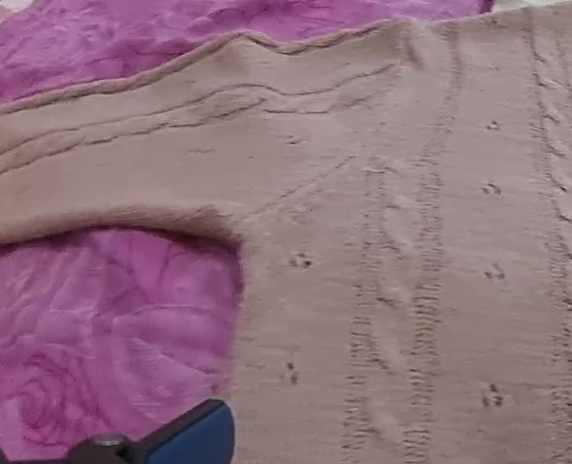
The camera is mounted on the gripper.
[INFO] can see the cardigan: yes
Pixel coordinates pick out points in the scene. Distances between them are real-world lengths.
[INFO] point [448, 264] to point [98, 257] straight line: 14.6 centimeters
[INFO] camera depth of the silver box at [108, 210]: not in view
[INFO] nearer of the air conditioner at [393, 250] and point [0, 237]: not in the image
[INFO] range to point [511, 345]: 19.9 centimeters
